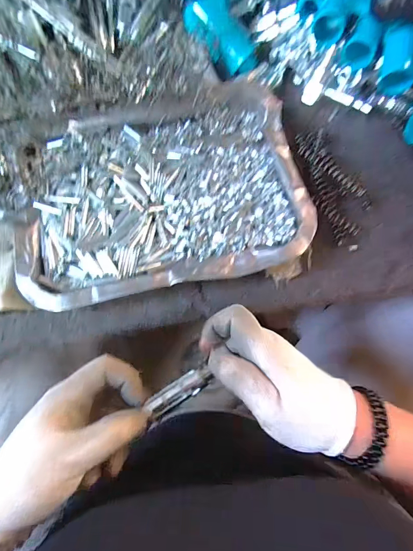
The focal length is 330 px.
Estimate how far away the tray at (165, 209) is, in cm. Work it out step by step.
Opposite edges: (13, 249), (315, 207)
Actual size ≈ 27.8 cm
Size in pixels = √((315 - 13)² + (249 - 207)²) = 305 px
Depth = focal length · actual size / size in pixels = 330 · 27.8 / 305 = 30.1 cm
